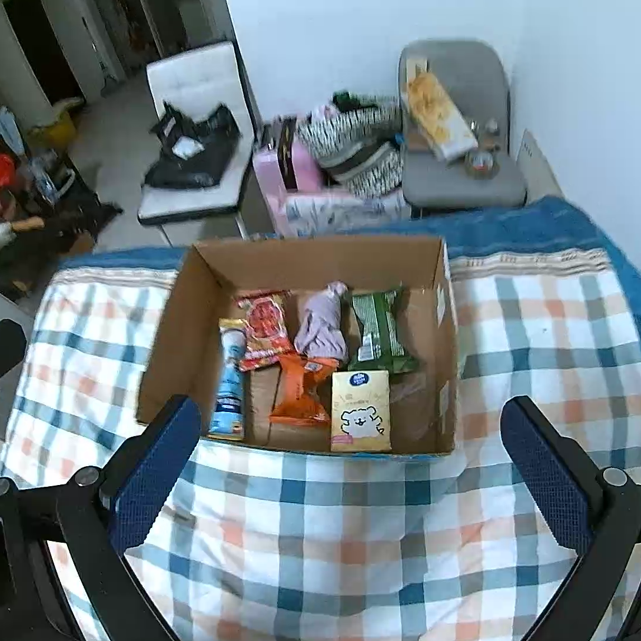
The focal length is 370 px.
Prompt: Mirror this picture across its vertical midline: is the open cardboard box at 176,342 now right or left of centre?
Response: Right

Prompt: If a text caption were centered exactly between the blue tube pack at 229,383 and the yellow tissue pack at 361,409, on which side of the caption would the blue tube pack at 229,383 be: left or right?
Response: Left

Prompt: If this image were projected onto a see-through screen, is the open cardboard box at 176,342 on the left or right for viewers behind the screen?
Response: Right

